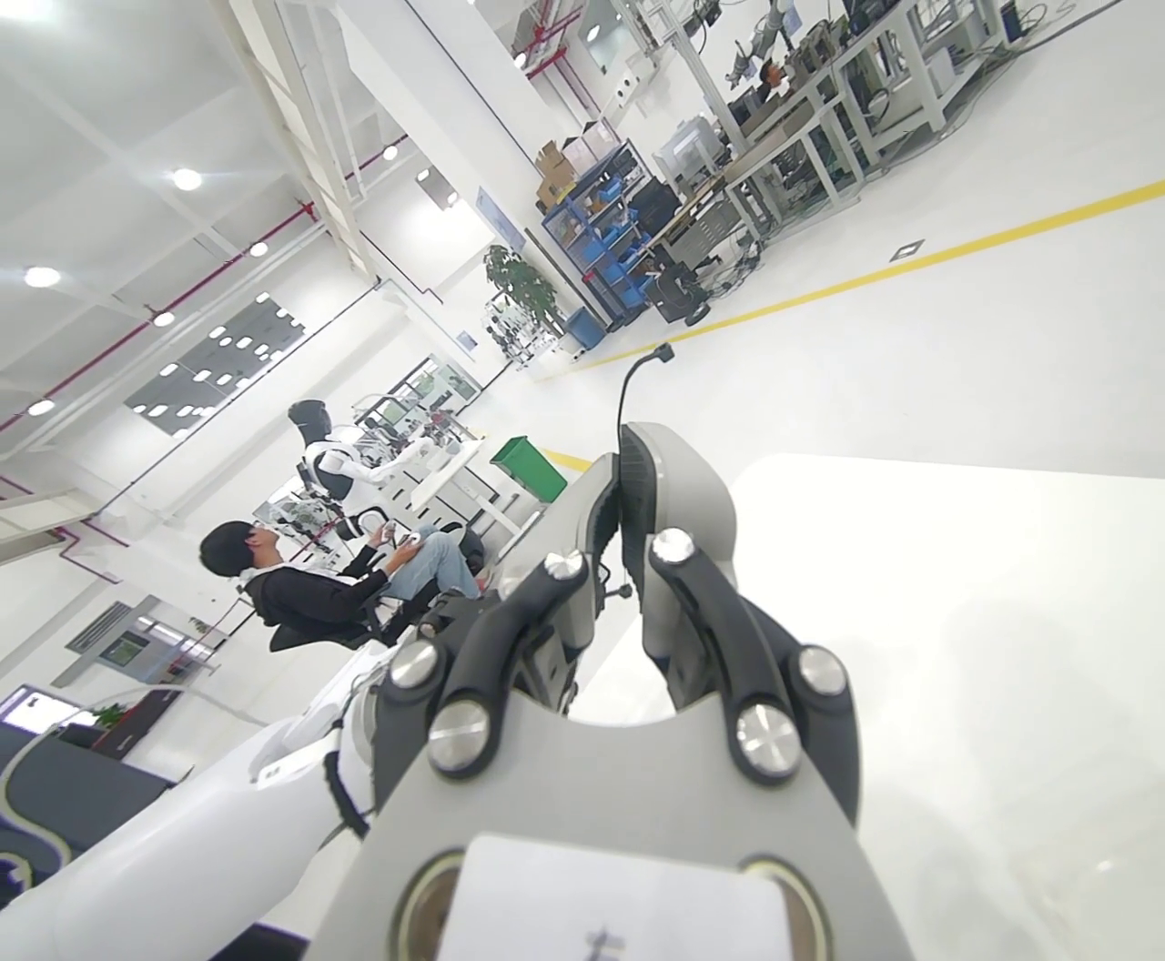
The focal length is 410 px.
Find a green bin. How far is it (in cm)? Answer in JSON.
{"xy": [520, 459], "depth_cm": 257.3}
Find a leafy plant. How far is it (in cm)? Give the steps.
Pixel: (507, 271)
Endpoints: (487, 252), (562, 319)
Size in the image = sqrt((562 - 487)**2 + (319 - 252)**2) = 101 px
Physical size ~ 132.9 cm
Distance = focal length * physical size / size in the image = 410 * 132.9 / 101 = 539.5 cm
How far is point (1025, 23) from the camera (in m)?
2.917
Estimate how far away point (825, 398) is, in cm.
163.0
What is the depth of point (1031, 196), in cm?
164.8
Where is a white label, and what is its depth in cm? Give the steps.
Pixel: (528, 899)
Endpoints: (454, 897), (782, 897)
Size in the image = 782 - 454 = 328 px
Physical size ~ 3.6 cm
Distance = focal length * physical size / size in the image = 410 * 3.6 / 328 = 4.5 cm
